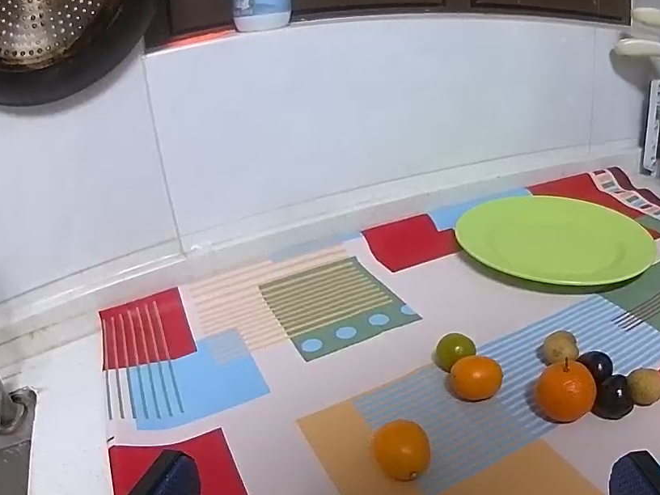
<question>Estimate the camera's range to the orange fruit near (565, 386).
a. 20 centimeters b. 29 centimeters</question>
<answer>b. 29 centimeters</answer>
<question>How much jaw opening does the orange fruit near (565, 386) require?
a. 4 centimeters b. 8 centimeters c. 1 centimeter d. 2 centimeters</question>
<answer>a. 4 centimeters</answer>
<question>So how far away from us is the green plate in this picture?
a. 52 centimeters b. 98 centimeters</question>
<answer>a. 52 centimeters</answer>
